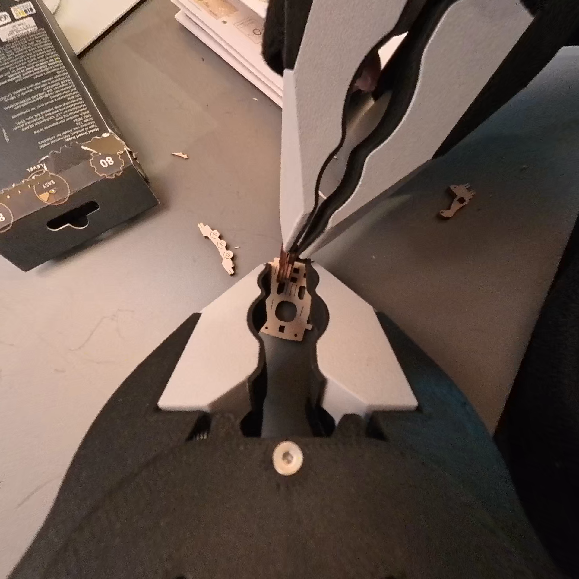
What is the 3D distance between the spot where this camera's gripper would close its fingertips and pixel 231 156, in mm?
96

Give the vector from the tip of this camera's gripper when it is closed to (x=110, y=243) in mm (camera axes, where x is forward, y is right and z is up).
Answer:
(10, -119, 15)

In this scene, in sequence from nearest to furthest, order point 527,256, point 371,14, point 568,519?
point 371,14 → point 568,519 → point 527,256

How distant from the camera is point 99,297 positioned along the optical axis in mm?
153

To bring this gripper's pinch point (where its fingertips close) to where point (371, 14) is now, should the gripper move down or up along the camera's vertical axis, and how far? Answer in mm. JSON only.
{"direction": "up", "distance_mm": 62}

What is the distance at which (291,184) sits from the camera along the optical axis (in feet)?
0.311

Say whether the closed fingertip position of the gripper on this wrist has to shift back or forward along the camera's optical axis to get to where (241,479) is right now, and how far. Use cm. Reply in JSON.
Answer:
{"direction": "back", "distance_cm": 10.5}

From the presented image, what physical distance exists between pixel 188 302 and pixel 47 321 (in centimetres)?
8.6

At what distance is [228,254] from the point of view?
0.513ft

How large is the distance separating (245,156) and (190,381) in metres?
0.166

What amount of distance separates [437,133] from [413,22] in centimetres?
3.5

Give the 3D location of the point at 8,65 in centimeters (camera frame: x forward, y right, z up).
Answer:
(15.9, -18.4, 14.7)

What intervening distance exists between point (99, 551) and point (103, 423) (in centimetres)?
2.7

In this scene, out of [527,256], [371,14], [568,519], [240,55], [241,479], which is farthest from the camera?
[240,55]

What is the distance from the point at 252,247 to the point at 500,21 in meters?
0.135

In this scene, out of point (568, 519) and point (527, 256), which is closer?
point (568, 519)

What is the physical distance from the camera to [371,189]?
0.094m

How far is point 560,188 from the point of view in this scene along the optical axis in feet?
0.563

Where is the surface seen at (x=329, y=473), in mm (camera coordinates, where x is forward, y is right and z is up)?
(47, 8, -36)

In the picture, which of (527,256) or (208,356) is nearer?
(208,356)

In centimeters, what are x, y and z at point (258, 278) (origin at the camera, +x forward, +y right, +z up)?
(11.6, -1.5, 0.5)

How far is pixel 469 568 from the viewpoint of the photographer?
1.45 inches

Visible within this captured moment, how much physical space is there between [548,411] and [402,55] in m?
0.188

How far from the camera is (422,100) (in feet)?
0.262

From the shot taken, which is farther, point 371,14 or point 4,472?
point 4,472

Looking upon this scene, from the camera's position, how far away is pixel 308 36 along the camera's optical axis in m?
0.070

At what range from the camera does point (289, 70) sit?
7.5 centimetres
